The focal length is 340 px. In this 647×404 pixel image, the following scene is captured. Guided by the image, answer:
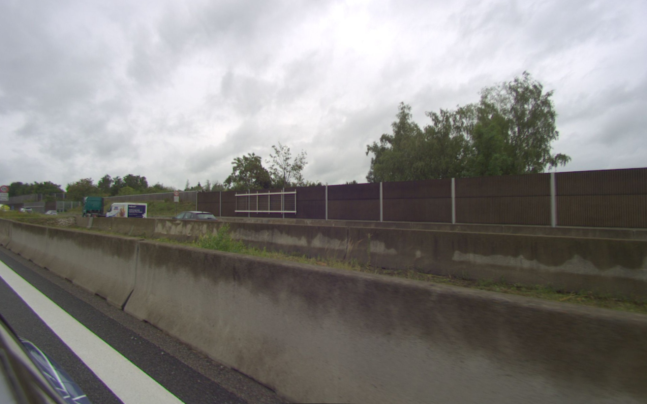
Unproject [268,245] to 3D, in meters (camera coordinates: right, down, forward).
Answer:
(-1.65, 1.45, 11.16)

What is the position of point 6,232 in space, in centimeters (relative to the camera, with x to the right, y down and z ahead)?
(-1253, 124, 1352)

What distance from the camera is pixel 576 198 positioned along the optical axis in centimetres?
1977

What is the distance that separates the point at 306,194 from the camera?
33.9m

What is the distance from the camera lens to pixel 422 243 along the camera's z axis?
7784mm

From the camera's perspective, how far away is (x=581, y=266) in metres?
5.85

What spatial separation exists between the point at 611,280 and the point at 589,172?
17.8 m

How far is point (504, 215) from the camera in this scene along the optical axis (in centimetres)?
2217

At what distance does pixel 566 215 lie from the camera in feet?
65.7

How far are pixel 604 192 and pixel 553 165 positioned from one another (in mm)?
18111

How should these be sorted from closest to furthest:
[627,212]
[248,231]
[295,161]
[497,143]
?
[248,231], [627,212], [497,143], [295,161]

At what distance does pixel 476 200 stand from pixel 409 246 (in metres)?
17.8

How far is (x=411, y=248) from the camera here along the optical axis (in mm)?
7931

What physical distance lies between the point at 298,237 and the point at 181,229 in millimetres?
7275

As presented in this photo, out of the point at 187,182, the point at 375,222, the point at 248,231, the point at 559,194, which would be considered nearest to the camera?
the point at 248,231

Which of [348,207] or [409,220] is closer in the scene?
[409,220]

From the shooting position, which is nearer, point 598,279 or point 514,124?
point 598,279

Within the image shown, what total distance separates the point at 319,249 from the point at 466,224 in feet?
57.5

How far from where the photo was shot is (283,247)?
35.3ft

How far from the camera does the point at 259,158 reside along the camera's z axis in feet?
199

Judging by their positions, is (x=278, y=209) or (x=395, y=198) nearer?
(x=395, y=198)

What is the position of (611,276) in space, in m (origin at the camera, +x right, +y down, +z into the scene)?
(4.87, 1.22, 5.59)

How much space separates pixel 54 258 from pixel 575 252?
36.6 ft
